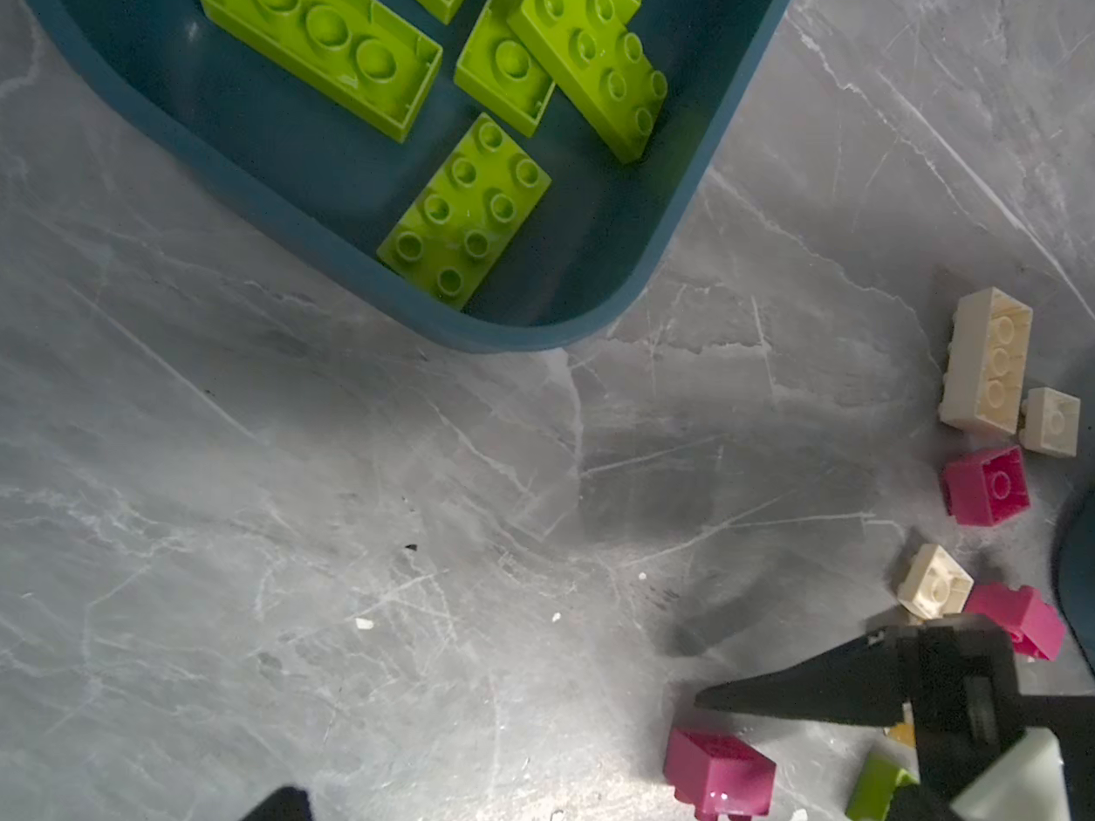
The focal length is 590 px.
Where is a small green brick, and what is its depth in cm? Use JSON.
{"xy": [565, 24], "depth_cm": 20.0}
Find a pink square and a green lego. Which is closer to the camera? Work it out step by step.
Pink square: pixel (722, 776), depth ≈ 22.5 cm
Green lego: pixel (286, 6), depth ≈ 18.4 cm
Depths: 18.4 < 22.5
Closer to the camera: green lego
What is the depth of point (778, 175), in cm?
27.2
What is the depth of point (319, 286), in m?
0.199
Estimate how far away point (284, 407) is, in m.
0.195
